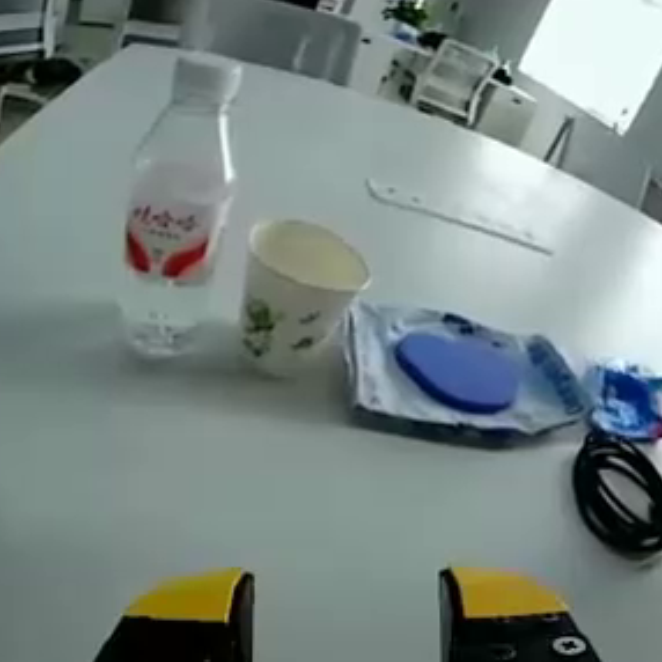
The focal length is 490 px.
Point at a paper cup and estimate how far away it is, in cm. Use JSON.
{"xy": [297, 295], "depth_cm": 25.6}
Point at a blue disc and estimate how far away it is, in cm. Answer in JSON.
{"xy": [454, 371], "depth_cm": 35.3}
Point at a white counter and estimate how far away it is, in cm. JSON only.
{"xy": [56, 480], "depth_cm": 20.4}
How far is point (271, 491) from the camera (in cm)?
24.7
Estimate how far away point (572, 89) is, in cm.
317.9
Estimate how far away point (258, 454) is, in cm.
26.0
